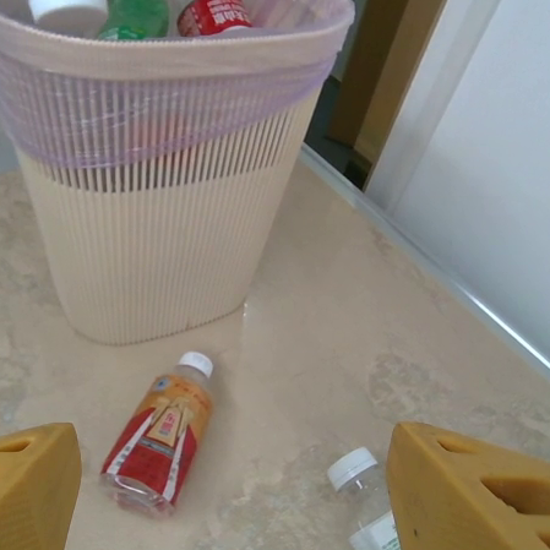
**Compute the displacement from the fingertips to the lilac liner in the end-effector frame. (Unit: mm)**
left: 48, up: 39, forward: 208

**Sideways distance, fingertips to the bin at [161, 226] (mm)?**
left: 55

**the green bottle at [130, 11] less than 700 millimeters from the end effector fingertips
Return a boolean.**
True

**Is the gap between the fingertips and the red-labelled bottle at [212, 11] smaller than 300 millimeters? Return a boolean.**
False

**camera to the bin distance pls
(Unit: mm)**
351

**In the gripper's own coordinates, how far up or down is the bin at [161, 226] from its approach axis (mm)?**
down: 56

